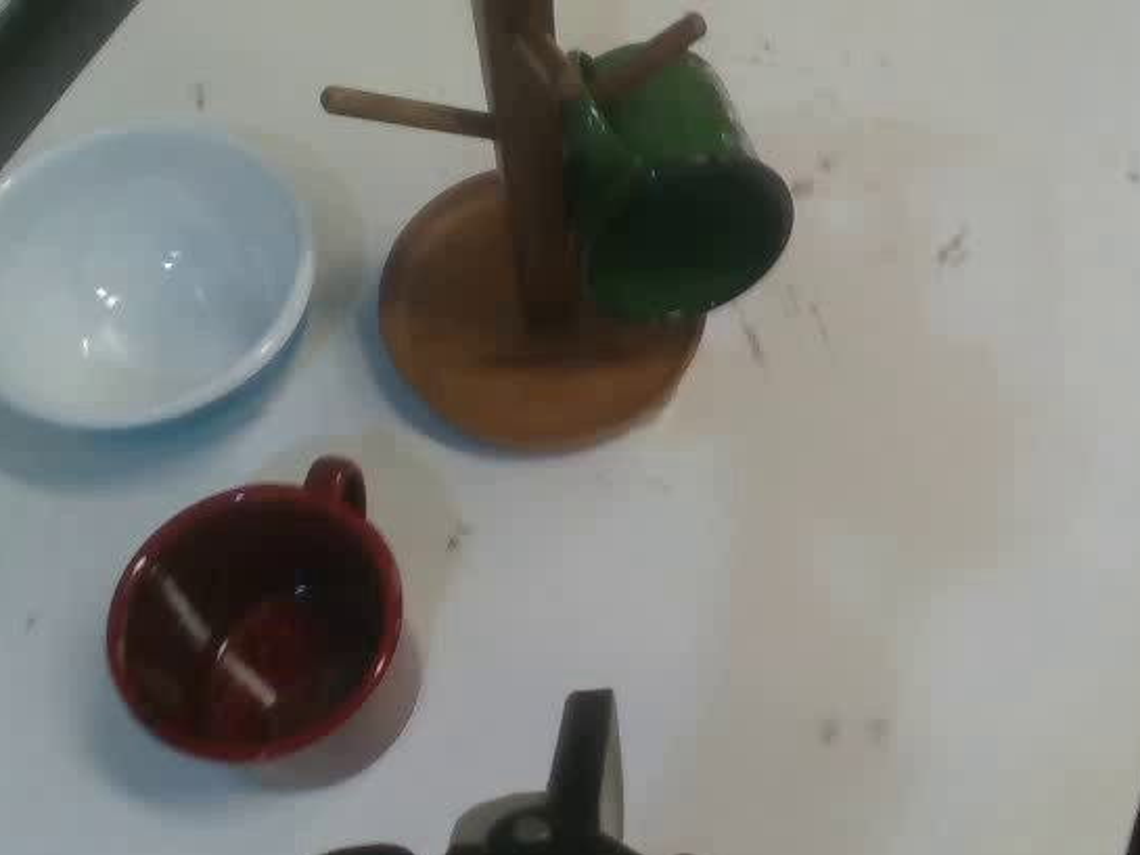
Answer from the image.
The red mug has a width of 10.1 centimetres.
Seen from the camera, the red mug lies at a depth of 51.8 centimetres.
